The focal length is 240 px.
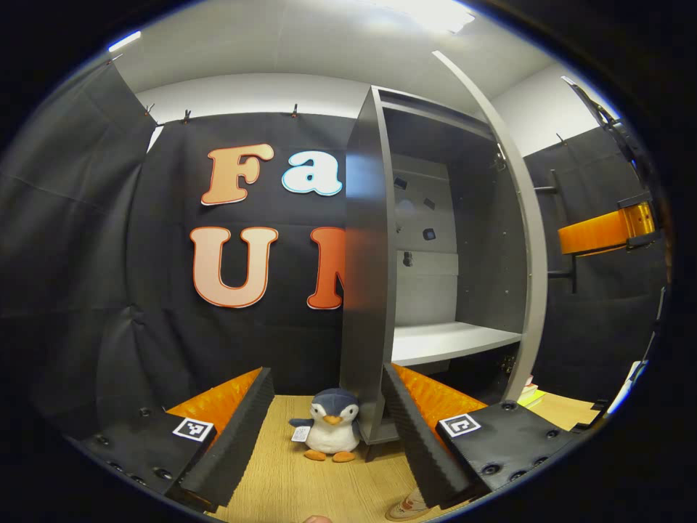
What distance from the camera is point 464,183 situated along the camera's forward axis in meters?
0.686

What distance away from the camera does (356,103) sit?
99.5cm

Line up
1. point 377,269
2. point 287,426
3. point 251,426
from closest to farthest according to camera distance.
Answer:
point 251,426 → point 377,269 → point 287,426

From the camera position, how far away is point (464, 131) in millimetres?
499

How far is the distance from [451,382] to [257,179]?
1077 mm

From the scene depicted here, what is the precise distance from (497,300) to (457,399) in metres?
0.555

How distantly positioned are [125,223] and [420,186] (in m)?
1.111

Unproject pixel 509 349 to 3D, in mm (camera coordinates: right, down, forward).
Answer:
(399, 236, 426)

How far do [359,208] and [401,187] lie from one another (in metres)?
0.280

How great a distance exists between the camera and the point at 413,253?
0.690m

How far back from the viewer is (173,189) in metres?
0.697

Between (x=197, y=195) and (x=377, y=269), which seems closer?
(x=377, y=269)

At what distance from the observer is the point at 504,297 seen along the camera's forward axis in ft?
1.634

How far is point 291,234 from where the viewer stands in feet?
2.523

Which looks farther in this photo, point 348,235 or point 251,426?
point 348,235

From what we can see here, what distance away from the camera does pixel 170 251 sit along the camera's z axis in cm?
68.9

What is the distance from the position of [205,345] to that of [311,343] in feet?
1.334

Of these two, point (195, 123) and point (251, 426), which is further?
point (195, 123)

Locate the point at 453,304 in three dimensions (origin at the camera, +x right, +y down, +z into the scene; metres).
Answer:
(0.355, 0.161, 0.711)

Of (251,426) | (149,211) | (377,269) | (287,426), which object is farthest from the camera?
(149,211)

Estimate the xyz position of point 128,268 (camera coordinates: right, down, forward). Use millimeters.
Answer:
(-807, 25, 567)

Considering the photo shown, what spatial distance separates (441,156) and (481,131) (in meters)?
0.219

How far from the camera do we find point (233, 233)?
2.431 ft
